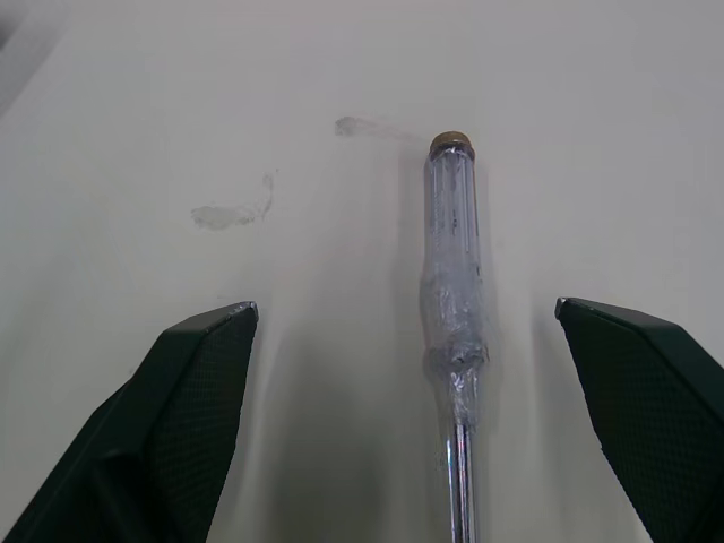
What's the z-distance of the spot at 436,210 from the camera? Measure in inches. 4.7 in
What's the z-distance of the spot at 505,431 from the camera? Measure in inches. 3.8 in
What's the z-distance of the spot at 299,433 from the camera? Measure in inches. 3.8 in
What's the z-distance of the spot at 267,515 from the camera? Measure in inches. 3.5 in
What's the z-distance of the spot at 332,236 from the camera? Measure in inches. 4.7 in
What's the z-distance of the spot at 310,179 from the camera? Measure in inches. 5.1 in
